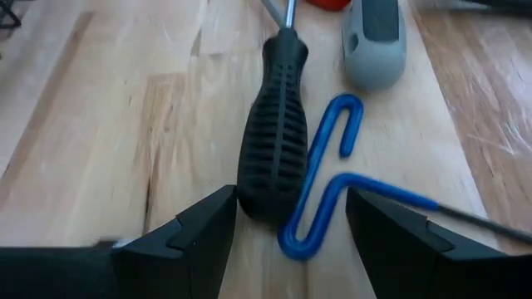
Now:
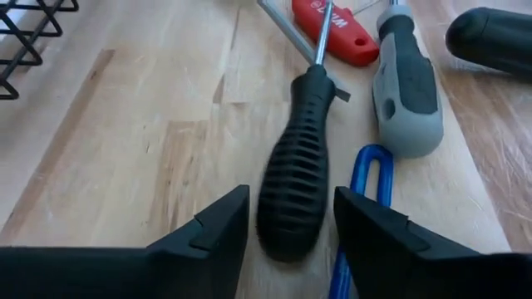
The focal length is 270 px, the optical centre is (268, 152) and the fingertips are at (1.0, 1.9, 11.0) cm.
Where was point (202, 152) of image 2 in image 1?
[181, 101]
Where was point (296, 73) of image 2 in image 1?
[270, 28]
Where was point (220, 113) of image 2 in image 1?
[198, 64]
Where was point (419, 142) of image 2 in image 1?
[383, 73]
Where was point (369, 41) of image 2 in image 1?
out of view
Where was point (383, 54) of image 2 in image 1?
out of view
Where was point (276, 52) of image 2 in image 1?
[251, 4]
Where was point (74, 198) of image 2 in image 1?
[64, 148]
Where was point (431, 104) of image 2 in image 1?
[392, 33]
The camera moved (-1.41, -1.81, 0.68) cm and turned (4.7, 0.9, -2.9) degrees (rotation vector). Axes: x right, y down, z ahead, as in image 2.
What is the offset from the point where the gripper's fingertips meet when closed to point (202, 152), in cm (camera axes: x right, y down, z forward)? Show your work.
Same point in image 1: (181, 101)
Lens distortion: small
Without the rotation = (181, 101) rotated by (-4.7, -0.9, 2.9) degrees = (180, 119)
Parallax in y = 119 - 152 = -33 px
Pixels from centre = 119 - 152 = -33 px
Depth = (focal length * move down - pixels from centre * move ahead) / parallax = (270 * (-1.81) - (-33) * 0.68) / (-33) = (-488.7 - (-22.44)) / (-33) = -466.26 / (-33) = 14.1 cm
Right of the camera = (x - centre x) * depth / focal length = (202 - 268) * 14.1 / 270 = -3.4 cm
Down from the camera = (y - centre y) * depth / focal length = (152 - 152) * 14.1 / 270 = 0.0 cm
Offset = (right, down, depth) - fingertips = (-3.4, 0.0, 14.1) - (1.0, 1.9, 11.0) = (-4.4, -1.9, 3.1) cm
Between the fingers? no
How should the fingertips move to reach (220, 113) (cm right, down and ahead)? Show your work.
Same point in image 1: (198, 64)
Lens distortion: small
Without the rotation = (198, 64) rotated by (-4.7, -0.9, 2.9) degrees = (199, 84)
Parallax in y = 84 - 113 = -29 px
Pixels from centre = 84 - 152 = -68 px
Depth = (focal length * move down - pixels from centre * move ahead) / parallax = (270 * (-1.81) - (-68) * 0.68) / (-29) = (-488.7 - (-46.24)) / (-29) = -442.46 / (-29) = 15.3 cm
Right of the camera = (x - centre x) * depth / focal length = (220 - 268) * 15.3 / 270 = -2.7 cm
Down from the camera = (y - centre y) * depth / focal length = (113 - 152) * 15.3 / 270 = -2.2 cm
Offset = (right, down, depth) - fingertips = (-2.7, -2.2, 15.3) - (1.0, 1.9, 11.0) = (-3.7, -4.1, 4.3) cm
Between the fingers? no
